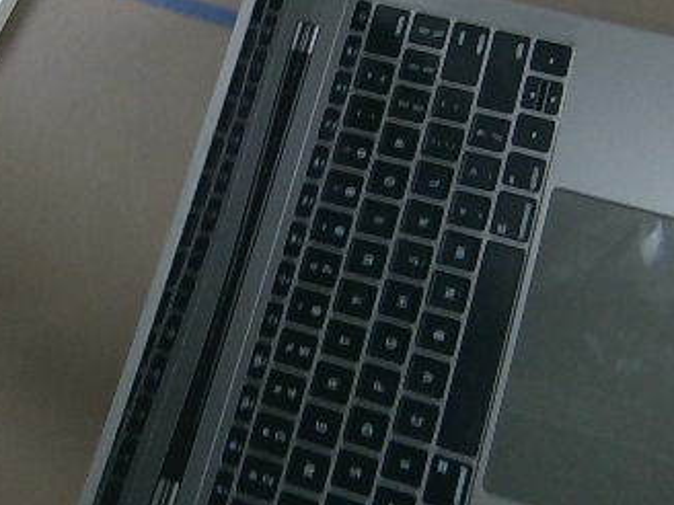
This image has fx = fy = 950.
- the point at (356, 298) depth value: 43 centimetres
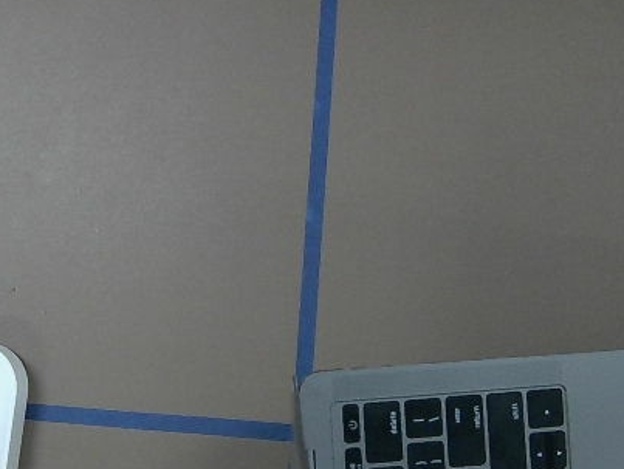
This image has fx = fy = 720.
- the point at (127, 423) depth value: 41 centimetres
